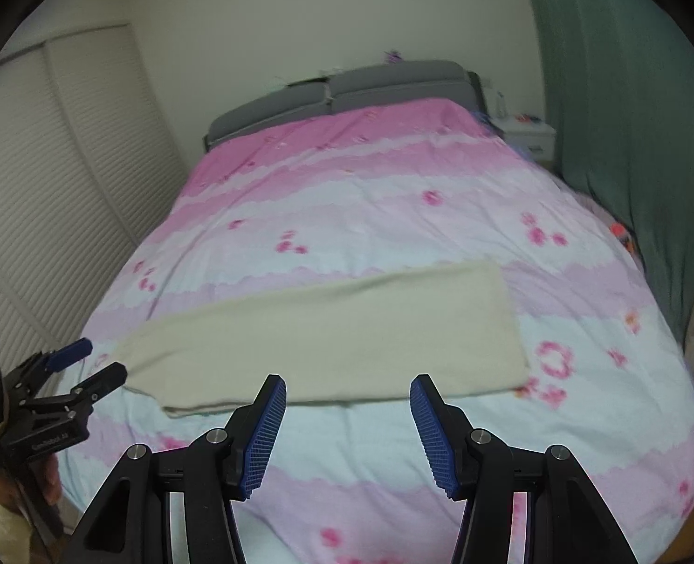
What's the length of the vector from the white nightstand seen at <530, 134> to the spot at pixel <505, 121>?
About 23 centimetres.

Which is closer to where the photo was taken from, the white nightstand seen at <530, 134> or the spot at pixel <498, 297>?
The spot at pixel <498, 297>.

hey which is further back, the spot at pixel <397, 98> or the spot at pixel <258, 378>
The spot at pixel <397, 98>.

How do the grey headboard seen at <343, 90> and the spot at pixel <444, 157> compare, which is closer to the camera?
The spot at pixel <444, 157>.

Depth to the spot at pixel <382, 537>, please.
About 24 centimetres.

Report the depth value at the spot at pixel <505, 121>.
About 161 centimetres.

